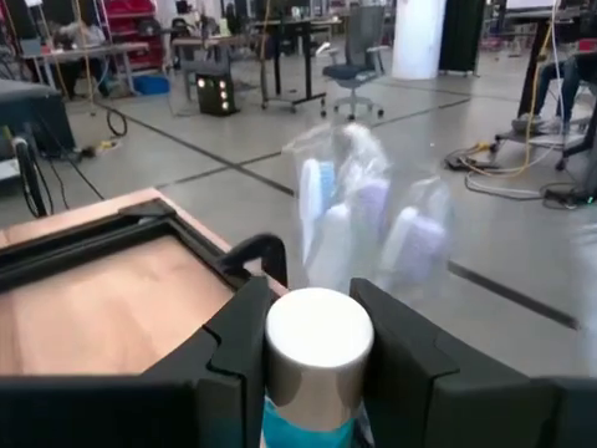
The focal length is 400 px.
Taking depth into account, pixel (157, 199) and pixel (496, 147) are 331 cm apart.
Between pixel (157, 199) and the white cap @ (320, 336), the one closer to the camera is the white cap @ (320, 336).
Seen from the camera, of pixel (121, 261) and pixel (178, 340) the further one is pixel (121, 261).
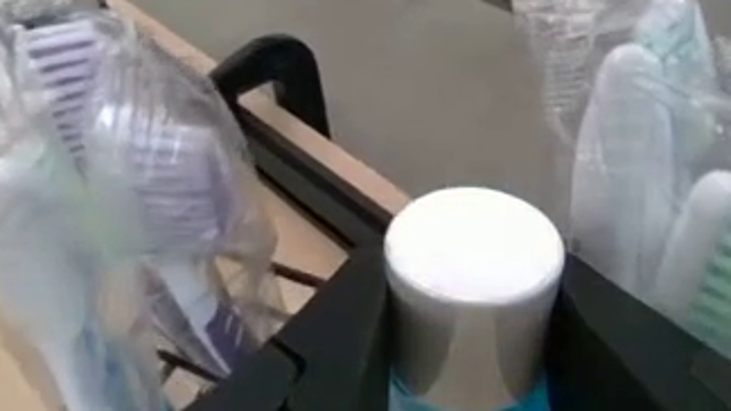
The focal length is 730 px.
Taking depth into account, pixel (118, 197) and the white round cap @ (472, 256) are 5 cm apart.
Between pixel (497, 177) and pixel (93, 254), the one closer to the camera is pixel (93, 254).
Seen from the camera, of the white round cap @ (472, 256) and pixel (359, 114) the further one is pixel (359, 114).
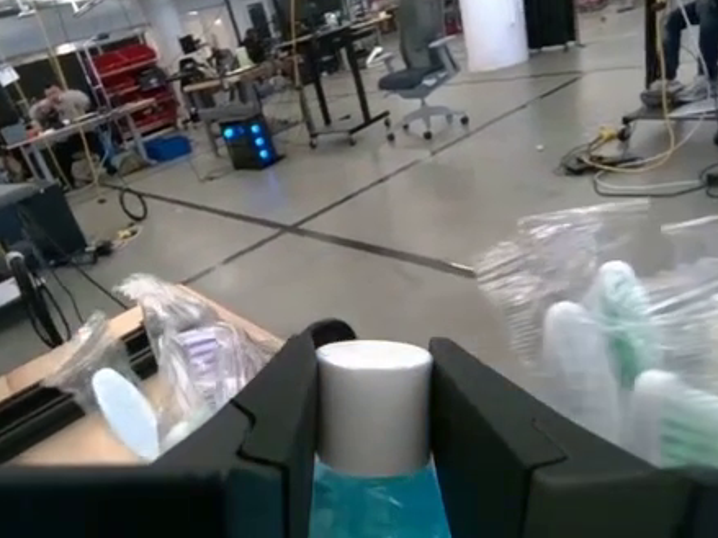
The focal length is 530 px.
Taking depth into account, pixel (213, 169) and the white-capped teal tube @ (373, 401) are 536 cm apart.
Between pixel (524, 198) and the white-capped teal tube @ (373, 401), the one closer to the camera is the white-capped teal tube @ (373, 401).
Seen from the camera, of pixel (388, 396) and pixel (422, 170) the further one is pixel (422, 170).
